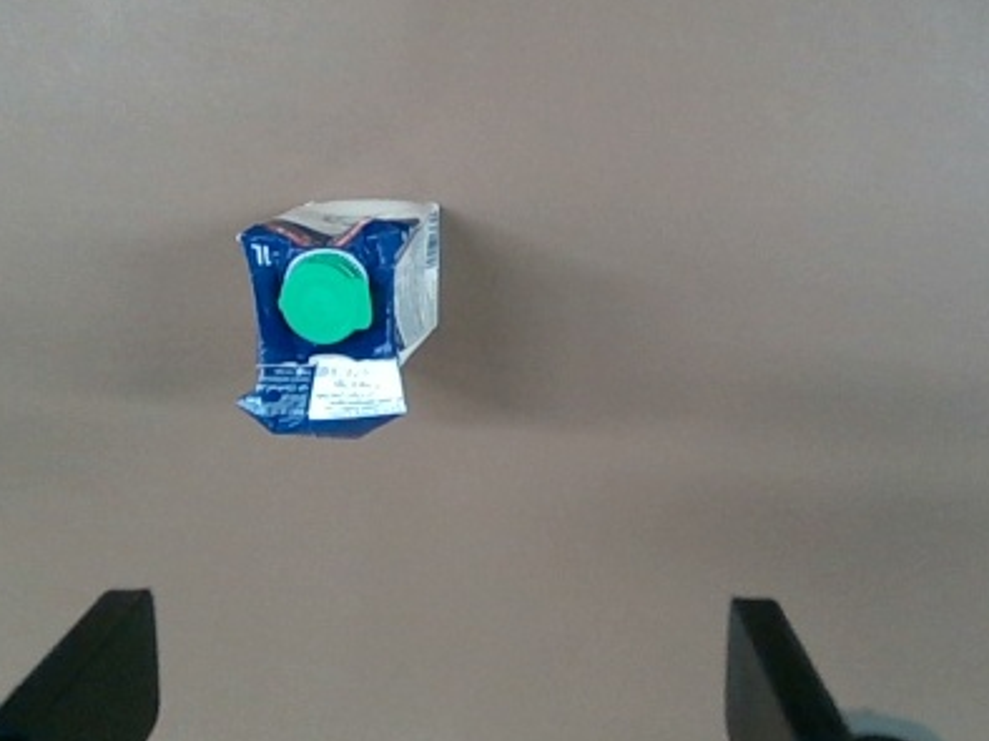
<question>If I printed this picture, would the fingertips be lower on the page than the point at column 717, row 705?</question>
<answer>no</answer>
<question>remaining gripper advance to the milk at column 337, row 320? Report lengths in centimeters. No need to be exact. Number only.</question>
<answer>19</answer>
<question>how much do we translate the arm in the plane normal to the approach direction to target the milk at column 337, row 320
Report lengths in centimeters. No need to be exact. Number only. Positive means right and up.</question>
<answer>(-5, +2)</answer>
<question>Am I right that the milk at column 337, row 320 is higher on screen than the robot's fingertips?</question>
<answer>yes</answer>
